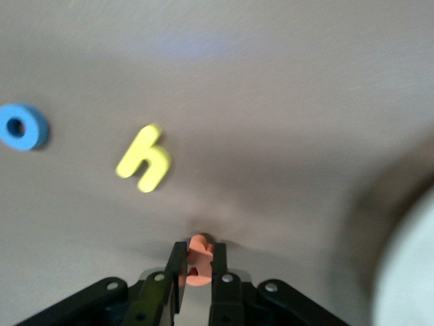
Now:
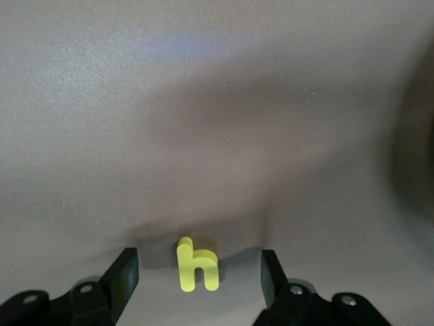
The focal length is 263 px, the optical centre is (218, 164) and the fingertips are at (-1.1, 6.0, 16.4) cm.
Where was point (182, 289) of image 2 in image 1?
[116, 170]
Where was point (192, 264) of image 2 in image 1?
[145, 153]
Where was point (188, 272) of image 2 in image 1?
[135, 156]
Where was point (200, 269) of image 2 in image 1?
[146, 164]
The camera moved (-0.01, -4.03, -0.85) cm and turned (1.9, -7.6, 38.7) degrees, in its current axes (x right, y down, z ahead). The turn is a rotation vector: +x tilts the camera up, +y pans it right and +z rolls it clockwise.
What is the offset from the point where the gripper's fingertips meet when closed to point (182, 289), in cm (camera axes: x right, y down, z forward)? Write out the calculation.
Match in image 1: (116, 170)
Lens distortion: small
Corrected for the turn = (116, 170) rotated by (-1.9, 7.6, -38.7) degrees = (179, 227)
Disparity in y = 227 − 289 = -62 px
Pixels from centre = 227 − 164 = 63 px
Depth = (focal length × move down − pixels from centre × move ahead) ÷ disparity = (263 × (-4.03) − 63 × (-0.85)) ÷ (-62) = (-1059.89 − (-53.55)) ÷ (-62) = -1006.34 ÷ (-62) = 16.2 cm
Right of the camera = (x − centre x) × depth ÷ focal length = (182 − 218) × 16.2 ÷ 263 = -2.2 cm
Down from the camera = (y − centre y) × depth ÷ focal length = (289 − 164) × 16.2 ÷ 263 = 7.7 cm
From the fingertips = (right, down, depth) − fingertips = (-2.2, 7.7, 16.2) − (-1.1, 6.0, 16.4) = (-1.1, 1.7, -0.2) cm
Between the fingers? no
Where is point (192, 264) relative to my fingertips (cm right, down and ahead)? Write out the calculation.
Match in image 1: (145, 153)
Lens distortion: small
Corrected for the turn = (145, 153) rotated by (-1.9, 7.6, -38.7) degrees = (190, 197)
Disparity in y = 197 − 264 = -67 px
Pixels from centre = 197 − 164 = 33 px
Depth = (focal length × move down − pixels from centre × move ahead) ÷ disparity = (263 × (-4.03) − 33 × (-0.85)) ÷ (-67) = (-1059.89 − (-28.05)) ÷ (-67) = -1031.84 ÷ (-67) = 15.4 cm
Right of the camera = (x − centre x) × depth ÷ focal length = (192 − 218) × 15.4 ÷ 263 = -1.5 cm
Down from the camera = (y − centre y) × depth ÷ focal length = (264 − 164) × 15.4 ÷ 263 = 5.9 cm
From the fingertips = (right, down, depth) − fingertips = (-1.5, 5.9, 15.4) − (-1.1, 6.0, 16.4) = (-0.4, -0.1, -1.0) cm
Between the fingers? yes
